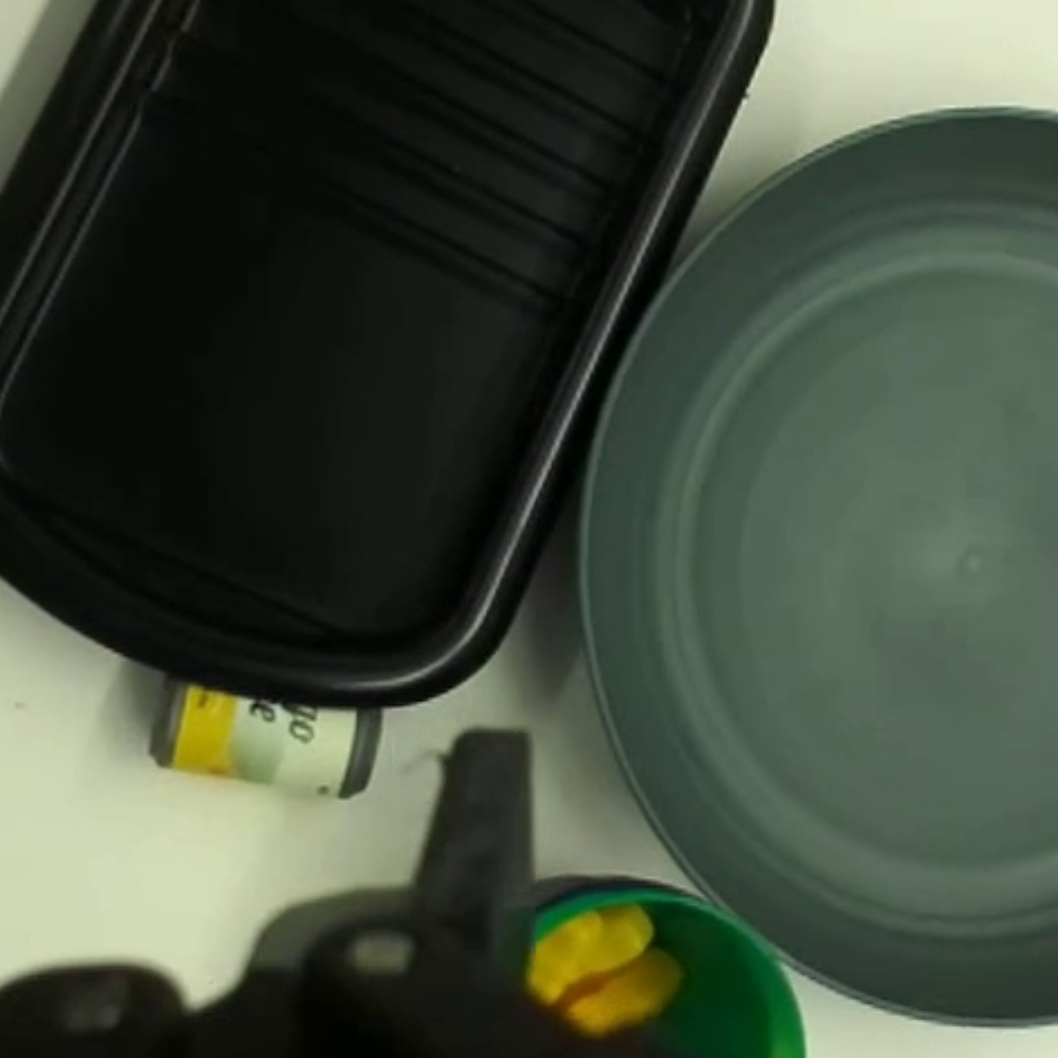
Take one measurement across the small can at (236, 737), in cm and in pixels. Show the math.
Physical size ≈ 5.4 cm
Opposite edges: (155, 726), (375, 758)
Size in pixels = √((375 − 155)² + (758 − 726)²) = 222 px
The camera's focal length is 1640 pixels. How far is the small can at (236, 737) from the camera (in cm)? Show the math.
Distance = focal length × physical size ÷ size in pixels = 1640 × 5.4 ÷ 222 = 39.9 cm
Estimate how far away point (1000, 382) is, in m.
0.48
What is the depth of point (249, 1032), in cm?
11.4
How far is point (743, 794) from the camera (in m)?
0.46
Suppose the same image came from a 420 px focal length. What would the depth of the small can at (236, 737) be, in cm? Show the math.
Distance = focal length × physical size ÷ size in pixels = 420 × 5.4 ÷ 222 = 10.2 cm
